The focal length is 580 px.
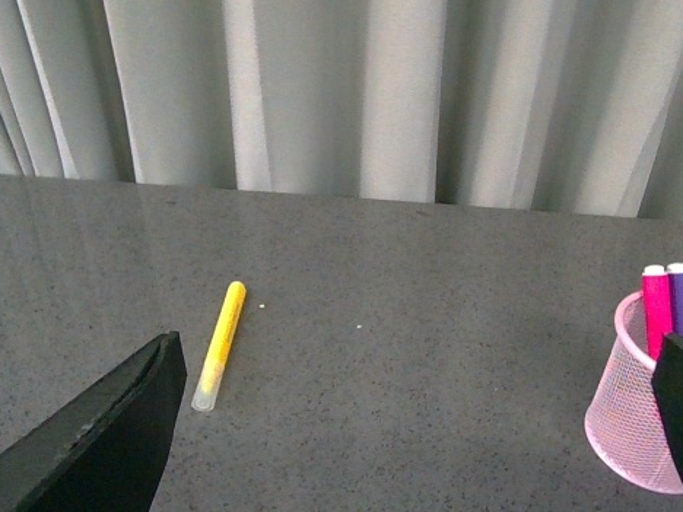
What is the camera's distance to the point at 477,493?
1.188 ft

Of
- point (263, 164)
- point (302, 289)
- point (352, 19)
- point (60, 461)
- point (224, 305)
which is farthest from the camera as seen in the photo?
point (263, 164)

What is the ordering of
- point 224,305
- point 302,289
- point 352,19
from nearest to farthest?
point 224,305, point 302,289, point 352,19

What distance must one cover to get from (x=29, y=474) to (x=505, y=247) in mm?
571

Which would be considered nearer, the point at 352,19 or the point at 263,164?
the point at 352,19

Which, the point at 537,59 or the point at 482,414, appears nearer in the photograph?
the point at 482,414

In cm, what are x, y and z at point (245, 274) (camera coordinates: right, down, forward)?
(-8.8, 1.7, 54.5)

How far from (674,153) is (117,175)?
0.666m

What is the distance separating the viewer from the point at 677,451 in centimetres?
9.2

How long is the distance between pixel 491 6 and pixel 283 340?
1.254ft

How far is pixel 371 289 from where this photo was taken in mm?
532

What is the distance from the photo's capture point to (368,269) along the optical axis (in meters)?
0.559

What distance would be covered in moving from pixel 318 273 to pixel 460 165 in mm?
235

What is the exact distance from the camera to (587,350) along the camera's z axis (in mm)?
469

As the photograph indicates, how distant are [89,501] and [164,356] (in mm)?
24

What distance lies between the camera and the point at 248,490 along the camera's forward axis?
1.183 feet

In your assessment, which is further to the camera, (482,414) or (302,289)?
(302,289)

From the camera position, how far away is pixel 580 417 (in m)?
0.412

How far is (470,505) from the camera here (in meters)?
0.355

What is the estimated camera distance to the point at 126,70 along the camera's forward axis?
59.8cm

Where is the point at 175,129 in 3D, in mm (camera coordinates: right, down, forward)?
(-187, -144, 659)

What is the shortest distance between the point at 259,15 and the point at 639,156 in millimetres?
421

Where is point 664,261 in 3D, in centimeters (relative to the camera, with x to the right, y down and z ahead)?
(33.1, 0.6, 58.3)
